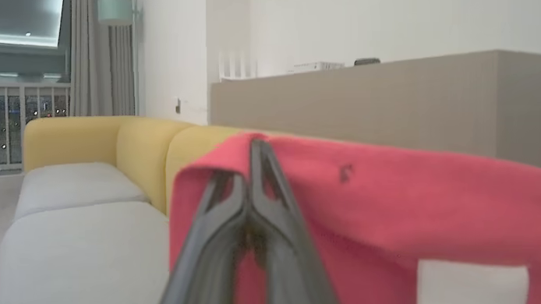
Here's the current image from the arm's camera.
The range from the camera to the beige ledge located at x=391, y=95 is 102.5cm.
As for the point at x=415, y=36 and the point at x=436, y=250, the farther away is the point at x=415, y=36.
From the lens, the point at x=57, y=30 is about 360.5cm away.
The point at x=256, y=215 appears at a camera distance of 8.0cm.
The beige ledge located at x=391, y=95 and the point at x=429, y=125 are 13.7cm apart.
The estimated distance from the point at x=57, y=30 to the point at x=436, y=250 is 431.9cm.
